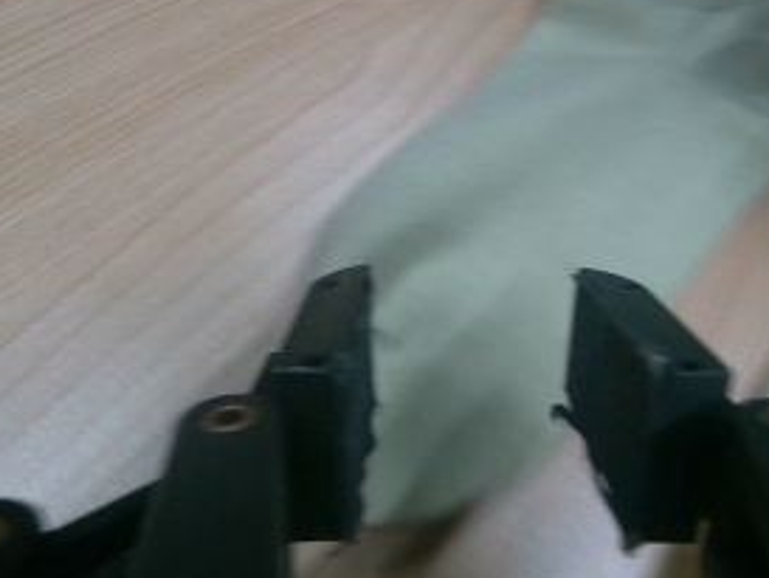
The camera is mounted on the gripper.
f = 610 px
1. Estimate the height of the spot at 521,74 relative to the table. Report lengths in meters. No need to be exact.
0.00 m.
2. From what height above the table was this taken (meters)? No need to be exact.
0.12 m.
